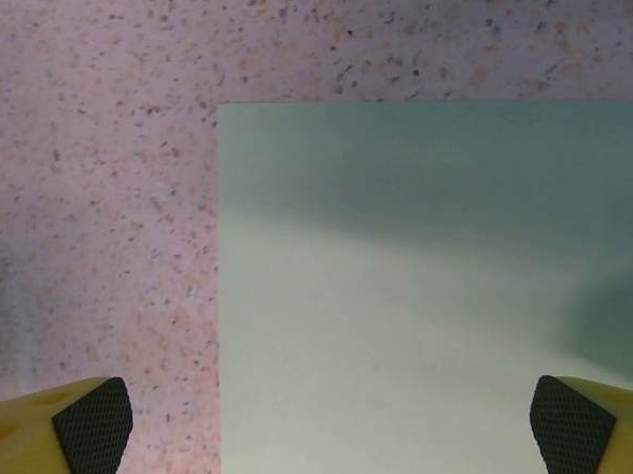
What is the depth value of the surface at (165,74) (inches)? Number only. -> 5.9
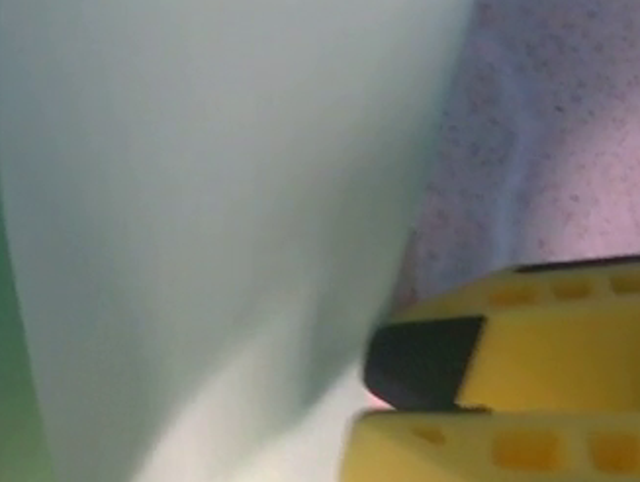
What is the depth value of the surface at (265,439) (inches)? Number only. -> 5.3
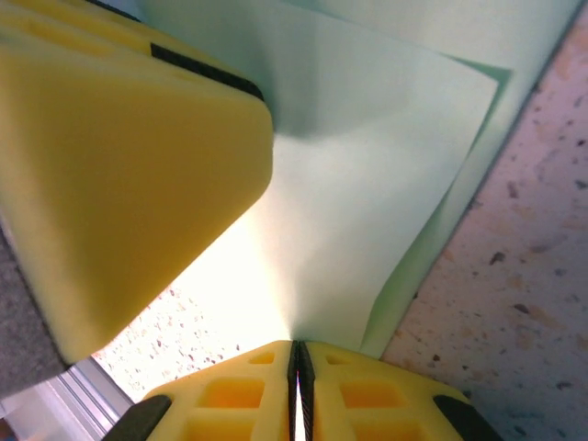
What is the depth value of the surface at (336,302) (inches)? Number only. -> 3.2
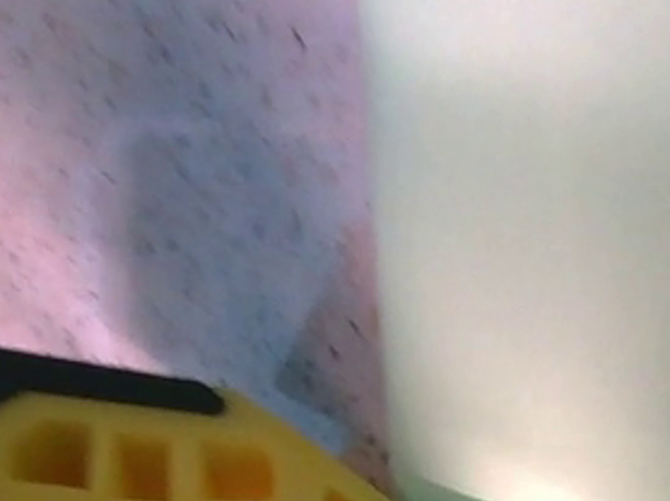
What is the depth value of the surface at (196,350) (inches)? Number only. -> 7.1
